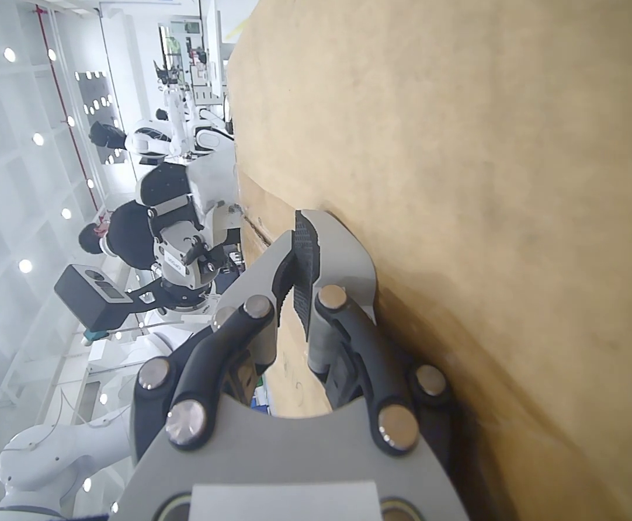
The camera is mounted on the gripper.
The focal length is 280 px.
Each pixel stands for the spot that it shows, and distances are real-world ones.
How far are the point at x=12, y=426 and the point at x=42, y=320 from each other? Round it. 168 cm.
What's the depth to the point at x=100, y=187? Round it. 583 cm.
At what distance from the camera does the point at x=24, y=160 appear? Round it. 408 cm.
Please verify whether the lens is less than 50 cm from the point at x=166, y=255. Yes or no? Yes.
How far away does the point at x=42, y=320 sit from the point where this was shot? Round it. 458 cm.
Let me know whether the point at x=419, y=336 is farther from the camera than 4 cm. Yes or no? Yes.
